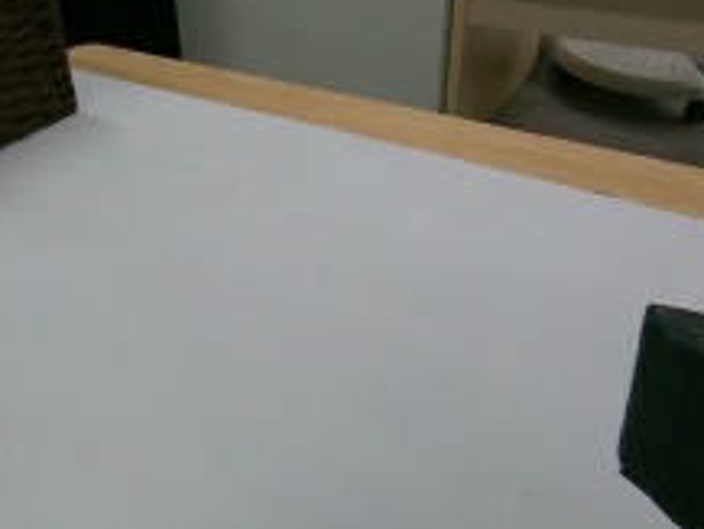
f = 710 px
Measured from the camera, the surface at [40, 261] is 38.0 cm away.
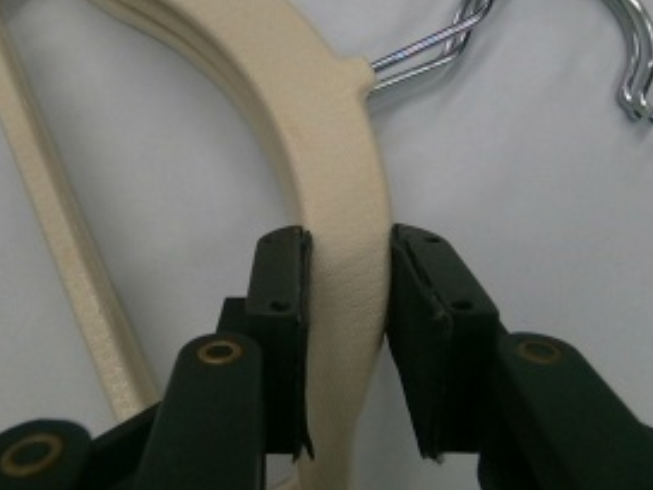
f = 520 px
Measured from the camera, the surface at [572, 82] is 13.3 cm away.
